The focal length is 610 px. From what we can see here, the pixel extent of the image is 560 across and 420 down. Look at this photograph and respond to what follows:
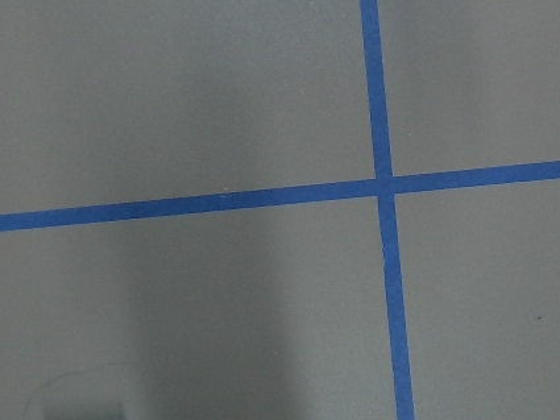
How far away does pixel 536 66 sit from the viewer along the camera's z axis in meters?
0.351

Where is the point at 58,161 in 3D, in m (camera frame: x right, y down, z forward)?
(-0.135, -0.030, 0.379)

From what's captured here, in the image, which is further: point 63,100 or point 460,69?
point 63,100

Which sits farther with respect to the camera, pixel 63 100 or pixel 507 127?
pixel 63 100

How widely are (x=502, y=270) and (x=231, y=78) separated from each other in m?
0.199

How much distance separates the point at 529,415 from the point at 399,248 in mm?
126

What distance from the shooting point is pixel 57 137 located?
0.379m

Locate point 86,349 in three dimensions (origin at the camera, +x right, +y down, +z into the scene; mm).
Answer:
(-118, 85, 380)

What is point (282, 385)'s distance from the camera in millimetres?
369

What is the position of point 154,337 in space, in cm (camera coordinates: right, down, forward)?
(-7.6, 7.8, 37.6)

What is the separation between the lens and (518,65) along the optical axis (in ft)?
1.156

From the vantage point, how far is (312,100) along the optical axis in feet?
1.195

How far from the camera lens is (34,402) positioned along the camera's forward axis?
38.3 centimetres

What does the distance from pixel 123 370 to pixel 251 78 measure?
19.4cm

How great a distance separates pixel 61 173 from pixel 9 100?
0.055 meters

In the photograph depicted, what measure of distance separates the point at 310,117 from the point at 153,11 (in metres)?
0.115

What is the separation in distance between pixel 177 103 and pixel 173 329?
0.138 m

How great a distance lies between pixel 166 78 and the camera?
0.372 m

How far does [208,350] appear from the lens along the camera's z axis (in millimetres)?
373

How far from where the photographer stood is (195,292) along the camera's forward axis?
1.224ft

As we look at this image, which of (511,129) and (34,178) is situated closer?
(511,129)
